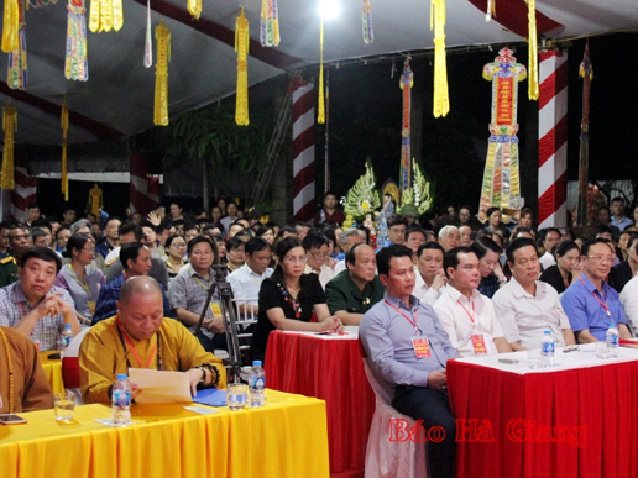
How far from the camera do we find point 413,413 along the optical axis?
3116 millimetres

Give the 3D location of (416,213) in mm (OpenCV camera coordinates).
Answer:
(1255, -336, 9776)

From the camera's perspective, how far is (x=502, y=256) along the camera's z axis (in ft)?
21.8

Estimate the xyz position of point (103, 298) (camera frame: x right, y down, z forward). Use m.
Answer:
(-1.17, 0.32, 4.04)

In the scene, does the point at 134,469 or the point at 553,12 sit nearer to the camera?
the point at 134,469

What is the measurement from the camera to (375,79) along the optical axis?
13881mm

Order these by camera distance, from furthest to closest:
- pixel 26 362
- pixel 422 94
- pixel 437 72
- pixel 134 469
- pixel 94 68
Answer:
pixel 422 94 → pixel 94 68 → pixel 437 72 → pixel 26 362 → pixel 134 469

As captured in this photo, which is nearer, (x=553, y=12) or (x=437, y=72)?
(x=437, y=72)

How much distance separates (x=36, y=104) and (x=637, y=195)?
898 centimetres

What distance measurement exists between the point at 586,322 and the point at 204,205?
910cm

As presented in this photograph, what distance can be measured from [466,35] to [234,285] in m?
4.77

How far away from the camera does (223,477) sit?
236 centimetres

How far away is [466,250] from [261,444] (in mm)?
1745

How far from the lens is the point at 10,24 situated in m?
4.48

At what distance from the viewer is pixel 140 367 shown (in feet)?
8.81

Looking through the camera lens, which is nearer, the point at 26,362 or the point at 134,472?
the point at 134,472

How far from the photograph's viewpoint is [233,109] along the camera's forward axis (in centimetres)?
1255

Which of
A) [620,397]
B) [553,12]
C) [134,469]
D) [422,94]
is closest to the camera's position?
[134,469]

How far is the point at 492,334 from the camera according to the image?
12.4 ft

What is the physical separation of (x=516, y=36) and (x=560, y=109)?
96 centimetres

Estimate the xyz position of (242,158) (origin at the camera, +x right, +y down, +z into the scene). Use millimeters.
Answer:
(-1228, -1298, 12130)

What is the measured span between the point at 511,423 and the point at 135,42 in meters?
7.70

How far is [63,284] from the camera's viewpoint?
461 cm
